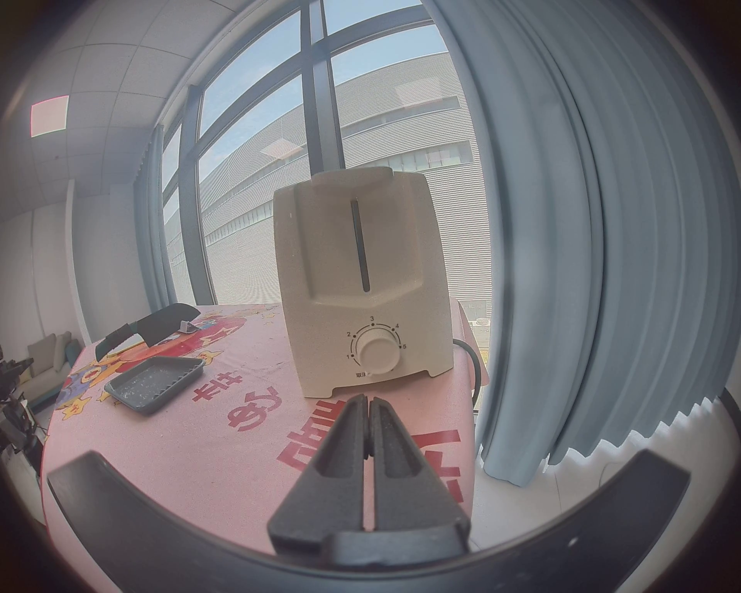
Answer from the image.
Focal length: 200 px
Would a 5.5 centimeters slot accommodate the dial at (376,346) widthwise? Yes
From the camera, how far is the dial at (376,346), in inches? 5.1
